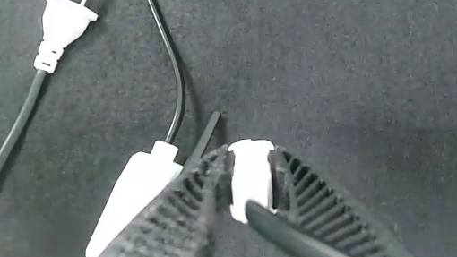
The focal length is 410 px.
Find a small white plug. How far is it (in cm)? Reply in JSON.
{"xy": [250, 176], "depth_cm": 12.1}
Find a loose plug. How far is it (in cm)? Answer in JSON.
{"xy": [66, 20], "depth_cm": 21.0}
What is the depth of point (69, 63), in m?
0.21
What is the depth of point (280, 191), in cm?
11.5
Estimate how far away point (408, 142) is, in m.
0.20
